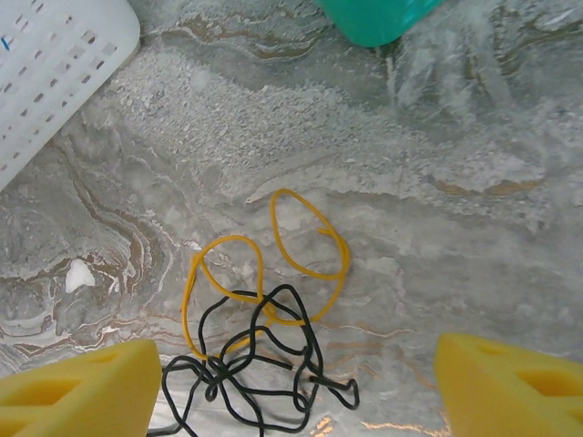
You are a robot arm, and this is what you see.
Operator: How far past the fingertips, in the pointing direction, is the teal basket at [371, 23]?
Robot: roughly 7.7 cm
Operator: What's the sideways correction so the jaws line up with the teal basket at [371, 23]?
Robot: right 2.8 cm
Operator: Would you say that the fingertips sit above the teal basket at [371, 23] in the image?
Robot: no
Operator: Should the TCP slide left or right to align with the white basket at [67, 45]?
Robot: left
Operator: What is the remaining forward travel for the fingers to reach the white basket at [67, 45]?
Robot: roughly 11.6 cm
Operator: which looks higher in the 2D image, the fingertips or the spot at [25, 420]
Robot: the fingertips
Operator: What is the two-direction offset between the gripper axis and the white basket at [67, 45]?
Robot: left 10.6 cm, up 7.5 cm
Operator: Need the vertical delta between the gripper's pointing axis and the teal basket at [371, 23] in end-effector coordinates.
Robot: up 8.2 cm
